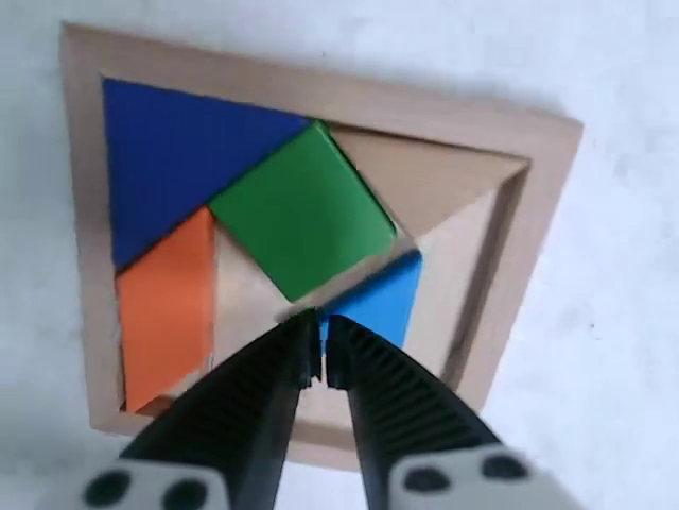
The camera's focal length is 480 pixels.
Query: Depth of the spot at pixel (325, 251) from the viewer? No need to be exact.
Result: 13 centimetres
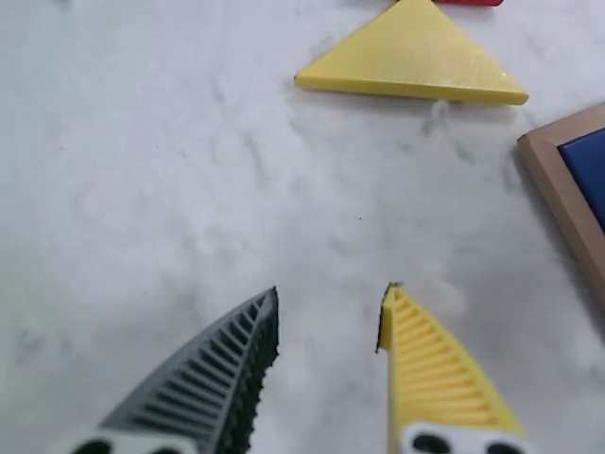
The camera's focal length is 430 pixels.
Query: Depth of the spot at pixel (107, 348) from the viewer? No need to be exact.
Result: 16 centimetres
